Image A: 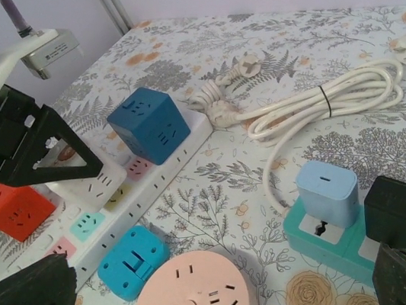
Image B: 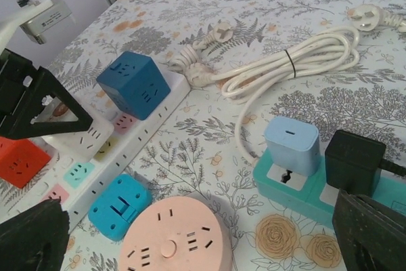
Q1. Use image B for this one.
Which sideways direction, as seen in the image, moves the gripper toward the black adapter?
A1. right

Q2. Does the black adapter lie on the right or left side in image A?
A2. right

